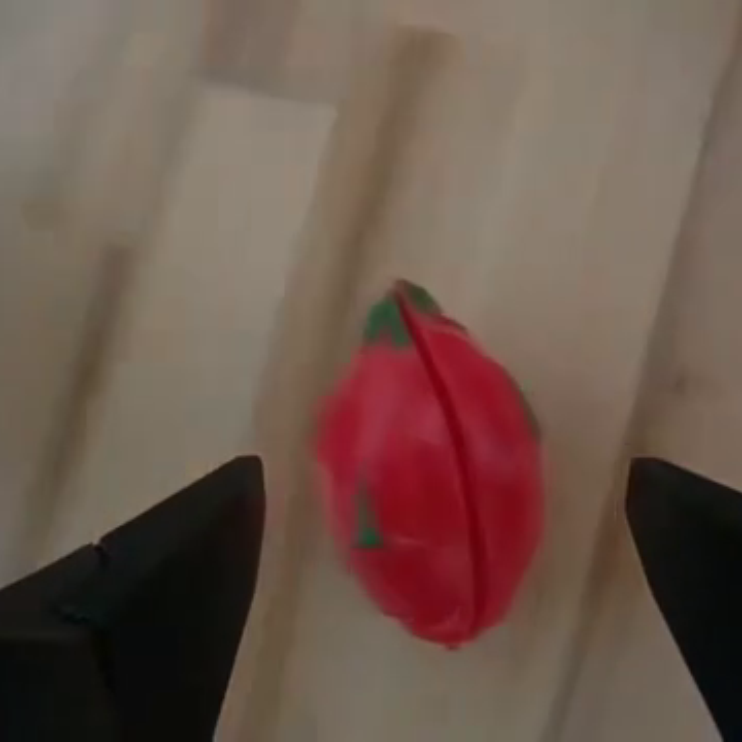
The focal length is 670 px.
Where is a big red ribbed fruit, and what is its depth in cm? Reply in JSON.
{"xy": [431, 493], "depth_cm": 12.8}
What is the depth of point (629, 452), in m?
0.164
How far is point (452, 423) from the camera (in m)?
0.128
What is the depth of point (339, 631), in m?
0.170
